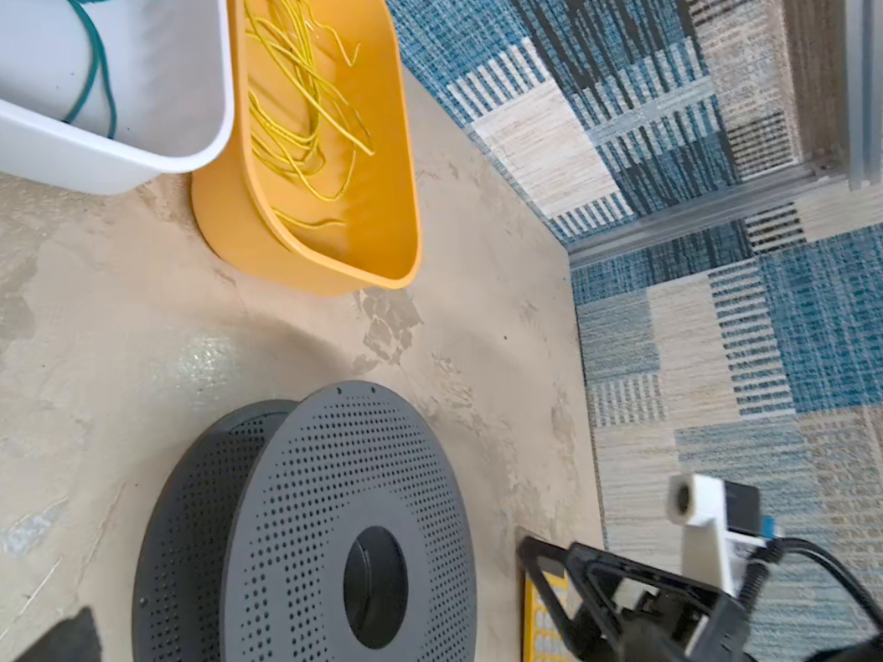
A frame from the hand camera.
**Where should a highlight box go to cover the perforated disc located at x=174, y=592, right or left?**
left

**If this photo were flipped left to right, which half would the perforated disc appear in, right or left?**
right

